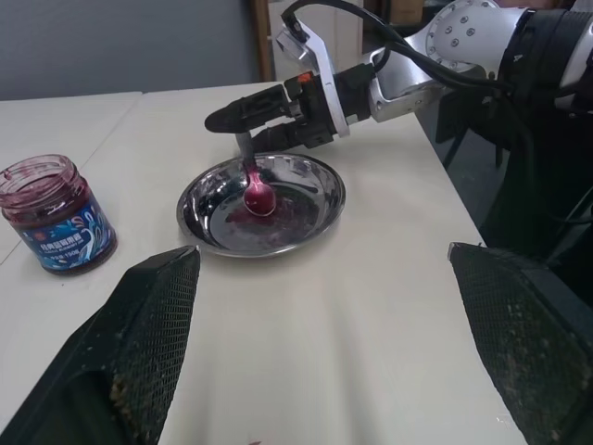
Not the pixel distance, the real one: how far is the point at 162,324 from the spoon at 257,191 (cm)? No need to be exact. Just the number. If it isn't there, say 'NOT_FOUND'.

26

How far off is the point at 41,227 from whoever took this picture (cm)? No need to be exact. Just the number.

25

